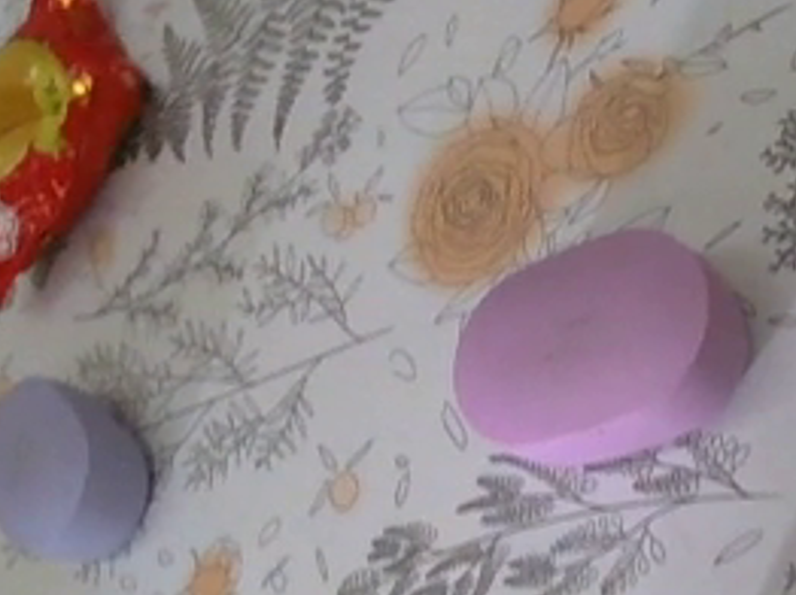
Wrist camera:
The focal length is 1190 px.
Q: Sorting detections by x descending, would the purple case at 65,469 come before or after an object sitting exactly at the image centre?
A: after
Q: Suppose the photo fades out column by column, beginning on the right. Is the purple case at 65,469 gone before the middle of the picture?
A: no
